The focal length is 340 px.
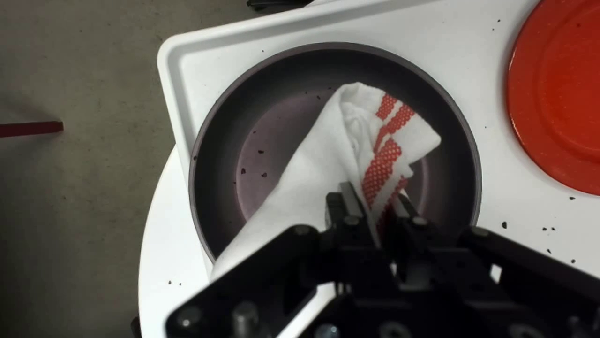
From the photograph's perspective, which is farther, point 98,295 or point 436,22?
point 98,295

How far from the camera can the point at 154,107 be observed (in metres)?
1.21

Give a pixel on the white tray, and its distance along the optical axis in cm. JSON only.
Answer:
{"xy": [171, 66], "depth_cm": 40.1}

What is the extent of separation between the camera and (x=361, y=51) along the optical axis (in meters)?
0.35

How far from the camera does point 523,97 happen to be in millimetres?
381

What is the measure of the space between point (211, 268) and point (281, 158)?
0.17 m

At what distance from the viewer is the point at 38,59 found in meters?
1.22

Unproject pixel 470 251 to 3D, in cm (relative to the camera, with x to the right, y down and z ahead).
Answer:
(5.3, 2.5, 10.7)

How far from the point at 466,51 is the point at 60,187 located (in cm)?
142.3

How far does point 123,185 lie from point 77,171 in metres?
0.18

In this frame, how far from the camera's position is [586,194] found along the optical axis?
0.41 m

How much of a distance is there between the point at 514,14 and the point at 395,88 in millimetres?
157

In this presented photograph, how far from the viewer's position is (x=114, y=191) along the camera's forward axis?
4.169ft

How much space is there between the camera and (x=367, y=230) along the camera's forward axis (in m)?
0.12

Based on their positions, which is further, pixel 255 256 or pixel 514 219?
pixel 514 219

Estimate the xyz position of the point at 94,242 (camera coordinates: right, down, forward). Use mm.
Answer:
(-781, 276, 1307)

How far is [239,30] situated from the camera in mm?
395

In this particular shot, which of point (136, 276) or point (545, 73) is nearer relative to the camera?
point (545, 73)
